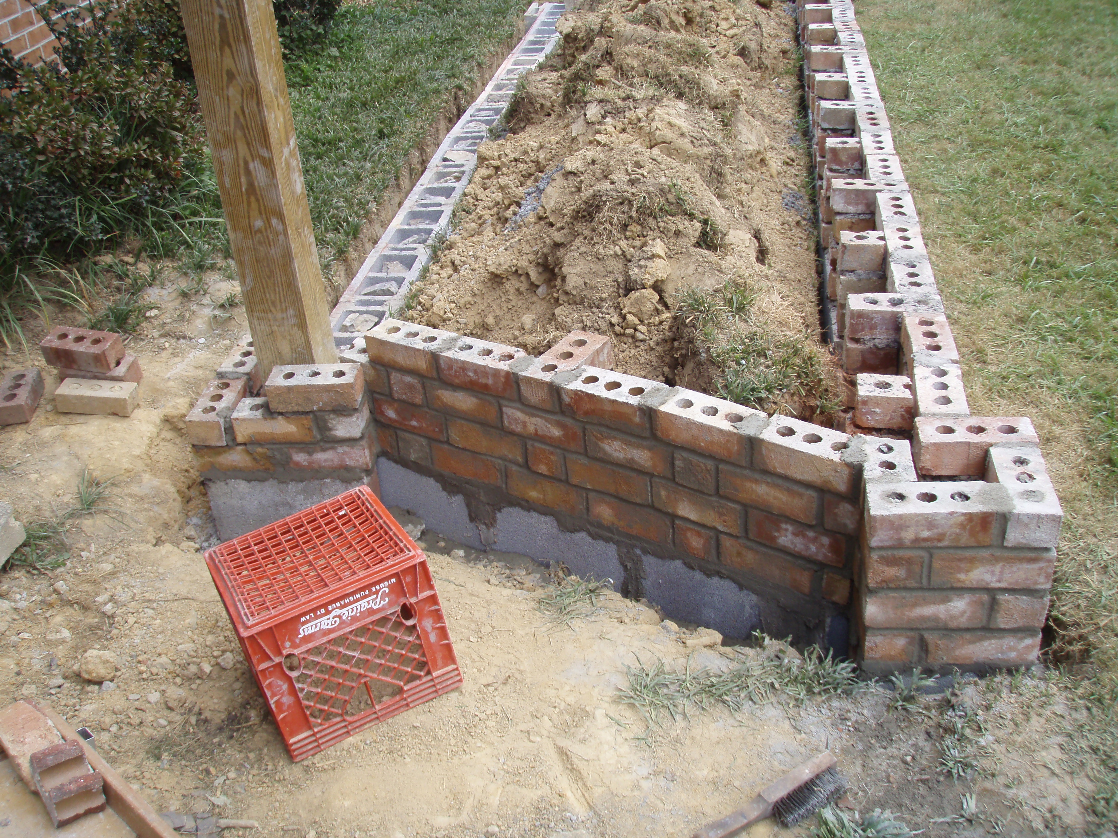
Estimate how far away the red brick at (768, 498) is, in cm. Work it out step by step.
Endpoints: (718, 477), (817, 509)
Real span ≈ 34.1 cm
Span in pixels = √((817 - 718)² + (509 - 477)²) = 104 px
Focal length ≈ 900 px
Depth = focal length · real span / span in pixels = 900 · 34.1 / 104 = 295.1 cm
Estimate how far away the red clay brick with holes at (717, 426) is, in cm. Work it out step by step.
Endpoints: (663, 403), (757, 433)
Real span ≈ 33.1 cm
Span in pixels = √((757 - 663)² + (433 - 403)²) = 99 px
Depth = focal length · real span / span in pixels = 900 · 33.1 / 99 = 300.9 cm
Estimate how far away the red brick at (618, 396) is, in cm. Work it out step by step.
Endpoints: (555, 377), (668, 388)
Real span ≈ 40.6 cm
Span in pixels = √((668 - 555)² + (388 - 377)²) = 114 px
Depth = focal length · real span / span in pixels = 900 · 40.6 / 114 = 320.5 cm
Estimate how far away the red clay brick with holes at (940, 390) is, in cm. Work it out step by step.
Endpoints: (913, 390), (964, 390)
Real span ≈ 17.1 cm
Span in pixels = 964 - 913 = 51 px
Depth = focal length · real span / span in pixels = 900 · 17.1 / 51 = 301.8 cm
